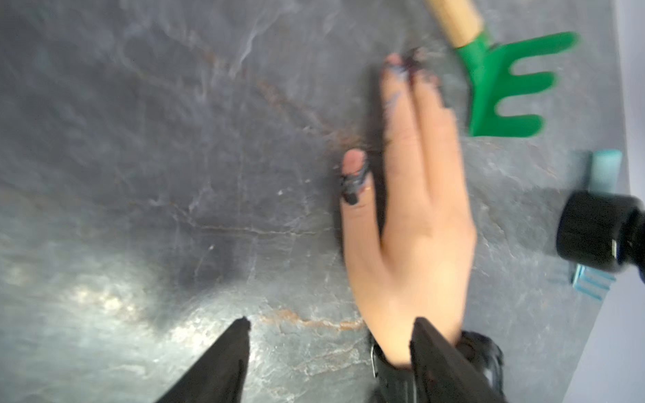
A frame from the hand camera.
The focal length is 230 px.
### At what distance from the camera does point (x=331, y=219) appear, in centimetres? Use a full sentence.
Seen from the camera, point (x=331, y=219) lies at a depth of 13.6 centimetres.

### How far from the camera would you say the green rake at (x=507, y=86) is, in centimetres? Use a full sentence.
From the lens, the green rake at (x=507, y=86) is about 16.7 centimetres away.

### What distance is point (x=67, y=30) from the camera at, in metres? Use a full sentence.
The camera sees point (x=67, y=30) at a depth of 0.077 metres.

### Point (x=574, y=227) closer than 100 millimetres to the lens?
No.

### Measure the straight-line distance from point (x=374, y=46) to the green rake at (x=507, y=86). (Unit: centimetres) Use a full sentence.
The distance separating point (x=374, y=46) and the green rake at (x=507, y=86) is roughly 11.1 centimetres.

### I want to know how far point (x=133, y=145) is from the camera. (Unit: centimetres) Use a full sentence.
In this image, the depth of point (x=133, y=145) is roughly 9.0 centimetres.

